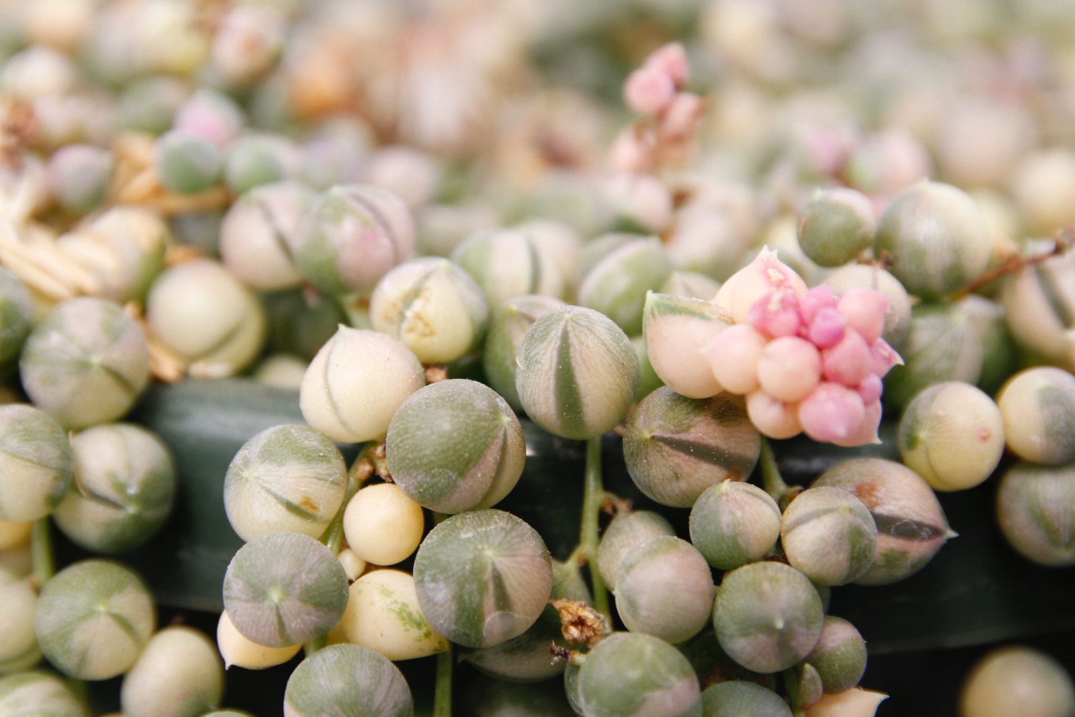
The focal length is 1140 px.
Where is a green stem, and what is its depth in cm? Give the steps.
Location: (592, 524)
Edge pixels: (590, 440), (610, 624)
Apparent size = √((610 − 590)² + (624 − 440)²) = 185 px
Real size ≈ 1.2 cm
Distance from the camera = focal length × real size ÷ apparent size = 1140 × 1.2 ÷ 185 = 7.4 cm
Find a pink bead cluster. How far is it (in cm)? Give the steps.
Location: (804, 357)
Edge pixels: (723, 290), (879, 417)
Apparent size = √((879 − 723)² + (417 − 290)²) = 201 px
Real size ≈ 1.1 cm
Distance from the camera = focal length × real size ÷ apparent size = 1140 × 1.1 ÷ 201 = 6.2 cm
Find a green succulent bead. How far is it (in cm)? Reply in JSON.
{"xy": [893, 515], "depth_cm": 6.9}
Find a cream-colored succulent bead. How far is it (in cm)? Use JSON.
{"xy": [358, 385], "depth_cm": 6.9}
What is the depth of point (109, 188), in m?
0.096
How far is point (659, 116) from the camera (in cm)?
9.5
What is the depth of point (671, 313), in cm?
6.6
